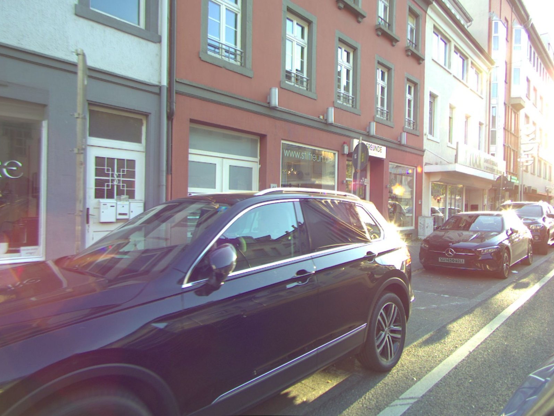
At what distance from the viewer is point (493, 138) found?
72.0ft

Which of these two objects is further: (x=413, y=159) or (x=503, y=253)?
(x=413, y=159)

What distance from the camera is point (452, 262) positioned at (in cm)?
781

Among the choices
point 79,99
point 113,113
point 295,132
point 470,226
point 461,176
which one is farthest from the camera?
point 461,176

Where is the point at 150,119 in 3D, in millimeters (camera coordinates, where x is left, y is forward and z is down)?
(2355, 6252, -1577)

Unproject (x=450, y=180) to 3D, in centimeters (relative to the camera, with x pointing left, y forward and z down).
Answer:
(-801, 1619, -125)

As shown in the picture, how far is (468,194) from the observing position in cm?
2202

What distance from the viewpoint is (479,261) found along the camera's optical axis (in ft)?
24.9

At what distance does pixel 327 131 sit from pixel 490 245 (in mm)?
4950

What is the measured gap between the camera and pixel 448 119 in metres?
16.8

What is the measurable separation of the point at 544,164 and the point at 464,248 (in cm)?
3651

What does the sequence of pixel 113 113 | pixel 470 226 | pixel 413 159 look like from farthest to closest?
pixel 413 159 → pixel 470 226 → pixel 113 113

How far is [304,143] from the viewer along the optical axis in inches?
372

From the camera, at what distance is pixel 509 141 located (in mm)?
24950

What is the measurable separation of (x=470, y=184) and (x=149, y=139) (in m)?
17.9

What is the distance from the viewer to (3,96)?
4854mm

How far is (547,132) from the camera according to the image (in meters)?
36.3

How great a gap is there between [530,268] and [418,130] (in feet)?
23.2

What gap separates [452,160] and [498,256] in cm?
782

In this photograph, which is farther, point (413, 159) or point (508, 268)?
point (413, 159)

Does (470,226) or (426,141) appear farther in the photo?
(426,141)

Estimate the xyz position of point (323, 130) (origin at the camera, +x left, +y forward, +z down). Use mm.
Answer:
(-1321, 9956, -2136)

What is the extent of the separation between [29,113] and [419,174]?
541 inches
